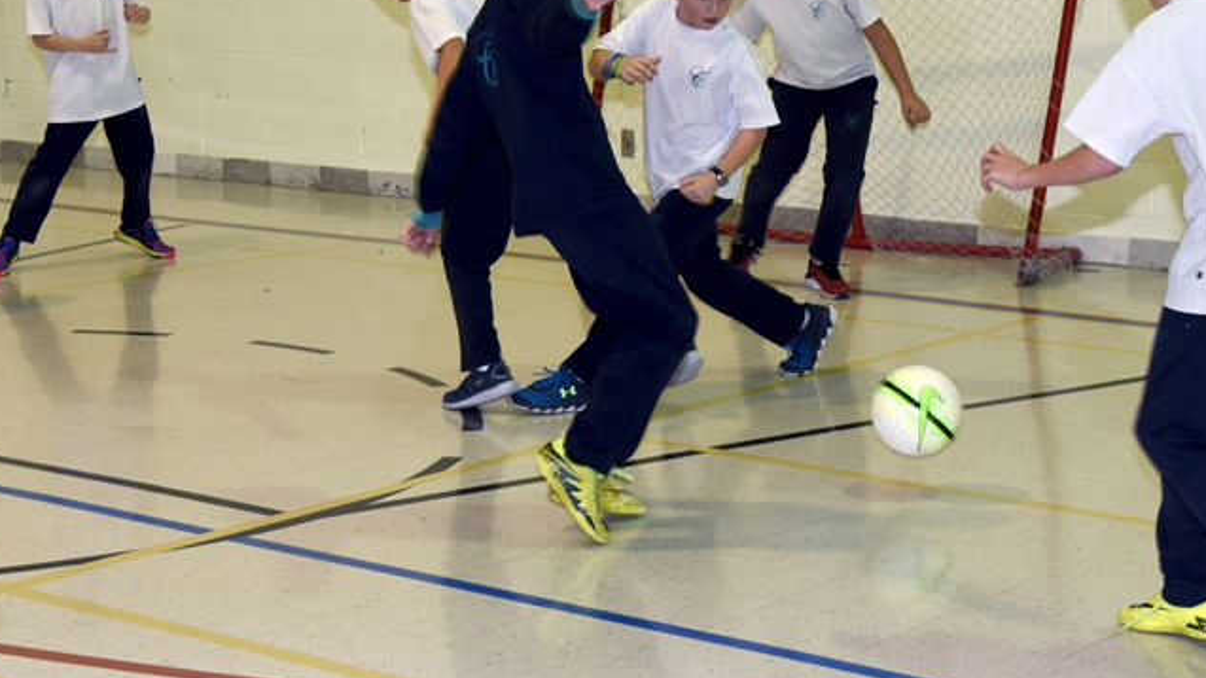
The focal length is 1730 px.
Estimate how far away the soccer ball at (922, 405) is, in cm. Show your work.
Edge pixels: (916, 364), (916, 456)
Actual size ≈ 25.6 cm
Size in pixels = 456 − 364 = 92 px
Distance = focal length × actual size / size in pixels = 1730 × 25.6 / 92 = 481.4 cm
